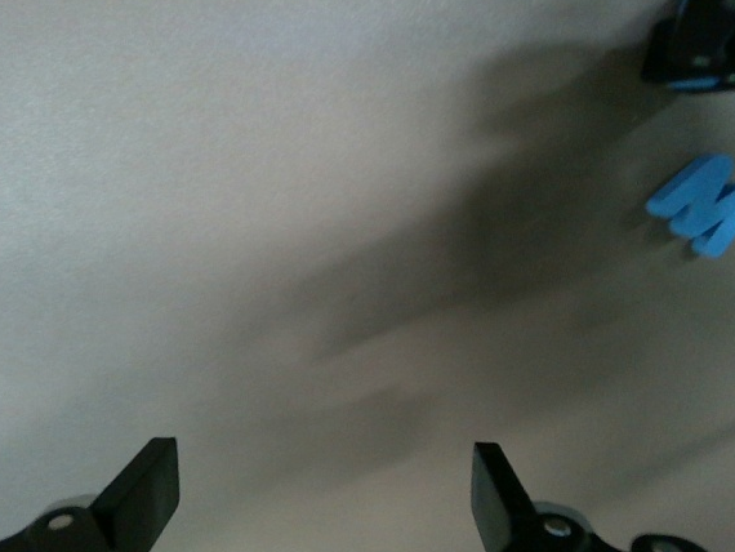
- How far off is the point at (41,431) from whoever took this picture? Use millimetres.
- 213 millimetres.
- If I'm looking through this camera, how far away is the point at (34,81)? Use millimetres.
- 170 millimetres.
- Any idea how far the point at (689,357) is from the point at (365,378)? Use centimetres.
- 15.2 centimetres.
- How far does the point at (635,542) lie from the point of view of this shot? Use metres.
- 0.101 metres.
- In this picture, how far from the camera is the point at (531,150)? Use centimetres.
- 19.6 centimetres.
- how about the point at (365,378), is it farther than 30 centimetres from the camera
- No.
